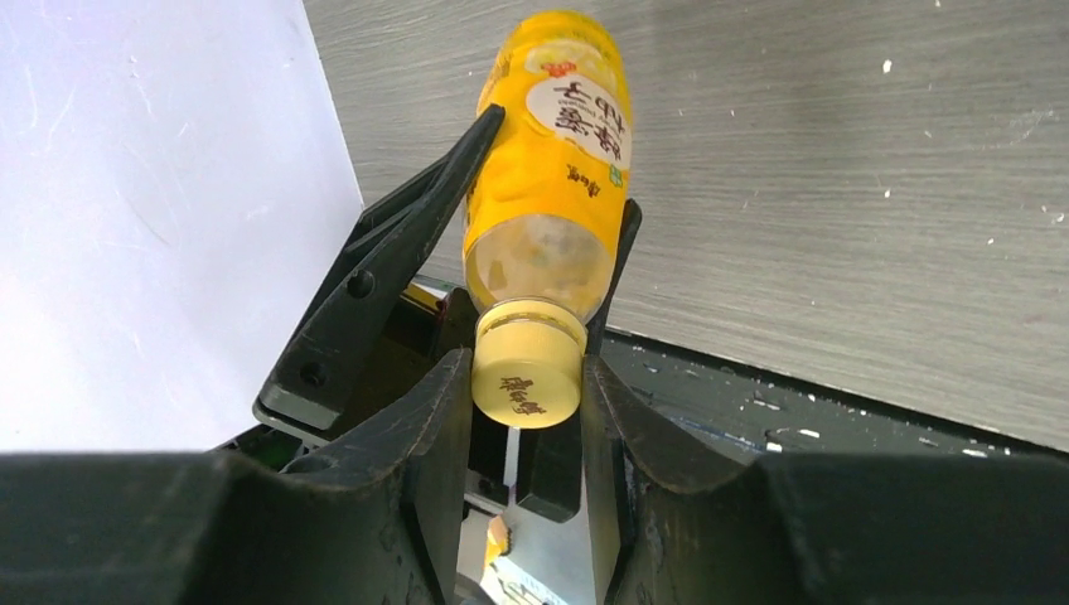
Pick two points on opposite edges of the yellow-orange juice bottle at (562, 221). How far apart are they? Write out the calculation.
True size ≈ 5.1 cm
Opposite edges: (467, 211), (619, 227)
Apparent size = √((619 - 467)² + (227 - 211)²) = 153 px
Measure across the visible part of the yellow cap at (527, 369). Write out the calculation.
True size ≈ 3.5 cm
Opposite edges: (521, 428), (535, 300)
Apparent size = √((535 - 521)² + (428 - 300)²) = 129 px
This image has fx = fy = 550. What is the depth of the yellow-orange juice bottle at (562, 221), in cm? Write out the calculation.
Distance from the camera = focal length · true size / apparent size = 550 · 5.1 / 153 = 18.3 cm
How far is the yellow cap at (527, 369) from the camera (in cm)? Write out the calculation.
Distance from the camera = focal length · true size / apparent size = 550 · 3.5 / 129 = 14.9 cm
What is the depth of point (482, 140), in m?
0.189
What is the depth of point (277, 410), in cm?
15.8
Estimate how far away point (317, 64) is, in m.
0.641
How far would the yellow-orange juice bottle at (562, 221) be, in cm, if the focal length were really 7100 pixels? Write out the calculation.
Distance from the camera = focal length · true size / apparent size = 7100 · 5.1 / 153 = 236.7 cm
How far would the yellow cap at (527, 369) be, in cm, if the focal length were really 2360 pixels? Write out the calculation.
Distance from the camera = focal length · true size / apparent size = 2360 · 3.5 / 129 = 64.0 cm
